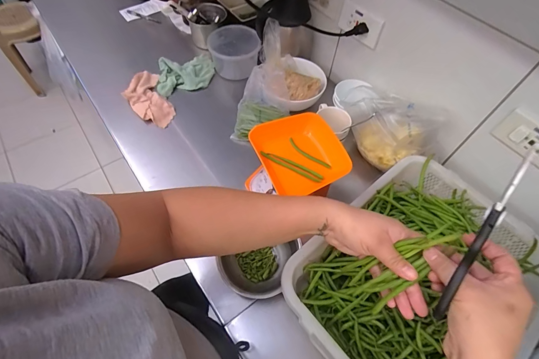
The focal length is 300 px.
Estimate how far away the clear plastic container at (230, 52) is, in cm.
86.8
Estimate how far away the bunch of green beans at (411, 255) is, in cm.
34.4
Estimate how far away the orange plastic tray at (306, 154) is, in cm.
54.7
